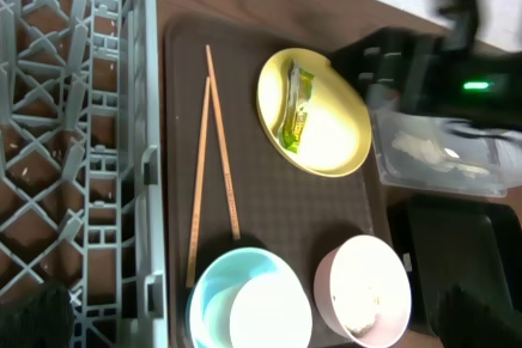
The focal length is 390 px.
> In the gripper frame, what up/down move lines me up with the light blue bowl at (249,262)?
Down: 0.171 m.
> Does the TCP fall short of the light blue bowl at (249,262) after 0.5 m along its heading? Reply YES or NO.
NO.
